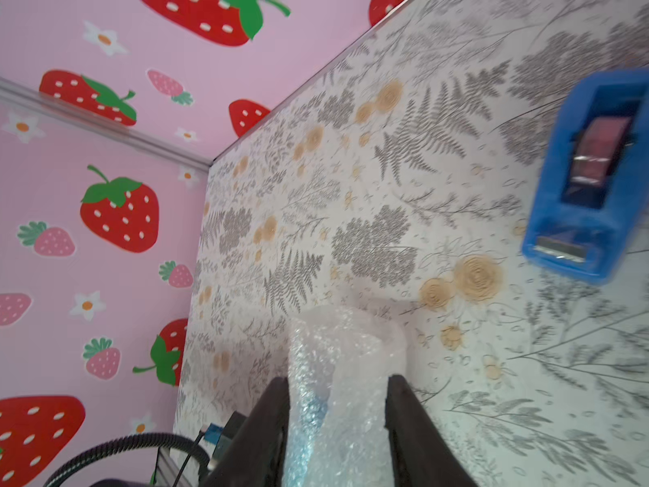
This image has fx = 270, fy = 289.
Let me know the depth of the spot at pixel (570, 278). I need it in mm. 190 mm
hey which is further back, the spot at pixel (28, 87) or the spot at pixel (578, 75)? the spot at pixel (28, 87)
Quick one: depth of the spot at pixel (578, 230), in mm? 169 mm
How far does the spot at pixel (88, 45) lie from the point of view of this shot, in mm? 509 mm
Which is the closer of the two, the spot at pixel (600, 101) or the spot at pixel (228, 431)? the spot at pixel (600, 101)
